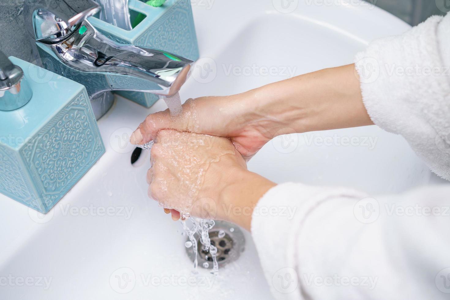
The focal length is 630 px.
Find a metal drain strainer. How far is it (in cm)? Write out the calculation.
Pixel: (222, 244)
Edge pixels: (191, 260), (243, 233)
Size in the image = sqrt((243 - 191)**2 + (260 - 233)**2) = 59 px
Real size ~ 6.2 cm
Distance from the camera = focal length * real size / size in the image = 630 * 6.2 / 59 = 66.2 cm
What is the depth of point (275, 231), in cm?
47.0
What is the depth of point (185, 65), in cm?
50.2
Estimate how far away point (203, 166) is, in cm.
58.6
